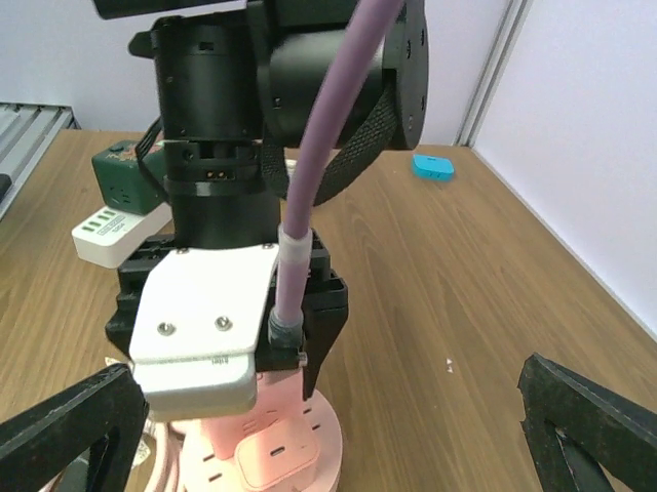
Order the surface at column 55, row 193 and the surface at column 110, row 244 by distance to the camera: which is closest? the surface at column 110, row 244
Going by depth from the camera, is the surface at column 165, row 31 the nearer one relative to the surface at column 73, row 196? yes
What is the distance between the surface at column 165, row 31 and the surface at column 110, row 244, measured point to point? approx. 11.0 inches
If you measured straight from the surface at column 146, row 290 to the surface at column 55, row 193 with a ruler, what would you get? approx. 16.9 inches
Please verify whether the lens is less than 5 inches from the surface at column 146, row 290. no
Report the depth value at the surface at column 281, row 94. approx. 6.1 inches
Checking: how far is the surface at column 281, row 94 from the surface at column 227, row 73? approx. 1.3 inches
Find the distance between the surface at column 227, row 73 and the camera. approx. 6.7 inches
